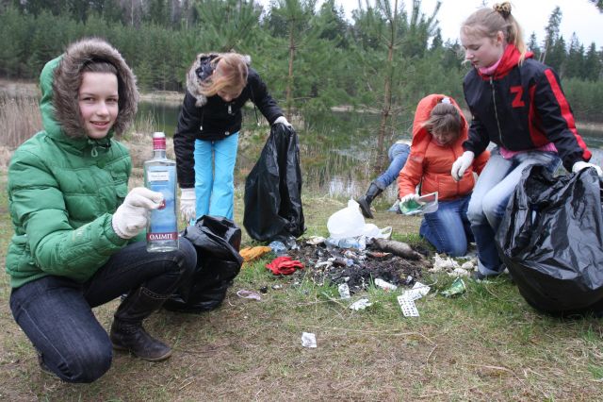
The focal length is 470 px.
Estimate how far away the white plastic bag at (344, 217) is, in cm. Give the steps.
Edge pixels: (349, 199), (349, 237)
Physical size ≈ 29.1 cm
Apparent size = 237 − 199 = 38 px
Depth = focal length × physical size / apparent size = 470 × 29.1 / 38 = 359.9 cm
